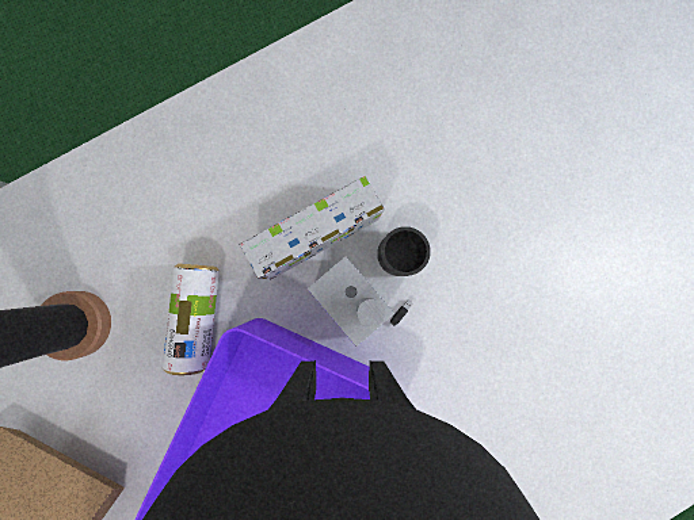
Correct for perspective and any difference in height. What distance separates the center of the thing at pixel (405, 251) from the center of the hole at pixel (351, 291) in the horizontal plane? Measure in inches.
3.3 in

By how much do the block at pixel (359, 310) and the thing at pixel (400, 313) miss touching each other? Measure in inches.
0.6 in

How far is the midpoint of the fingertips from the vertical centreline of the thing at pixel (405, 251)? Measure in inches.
4.4 in

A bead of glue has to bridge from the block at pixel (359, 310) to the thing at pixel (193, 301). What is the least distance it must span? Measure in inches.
4.8 in

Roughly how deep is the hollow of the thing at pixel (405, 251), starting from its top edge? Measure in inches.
1.7 in

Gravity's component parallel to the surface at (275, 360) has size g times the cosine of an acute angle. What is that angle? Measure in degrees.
90 degrees

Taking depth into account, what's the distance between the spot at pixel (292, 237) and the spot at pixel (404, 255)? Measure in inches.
6.3 in

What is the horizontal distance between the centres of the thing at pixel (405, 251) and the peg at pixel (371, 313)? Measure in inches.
3.4 in

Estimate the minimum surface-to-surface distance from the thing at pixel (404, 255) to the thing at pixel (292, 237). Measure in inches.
1.0 in

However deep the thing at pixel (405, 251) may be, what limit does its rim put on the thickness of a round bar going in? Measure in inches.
2.1 in

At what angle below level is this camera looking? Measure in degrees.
86 degrees

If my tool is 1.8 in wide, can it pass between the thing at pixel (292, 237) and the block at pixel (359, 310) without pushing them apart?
no

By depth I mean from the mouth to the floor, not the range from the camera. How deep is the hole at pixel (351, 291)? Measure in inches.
0.8 in

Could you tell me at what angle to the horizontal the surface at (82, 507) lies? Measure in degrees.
34 degrees

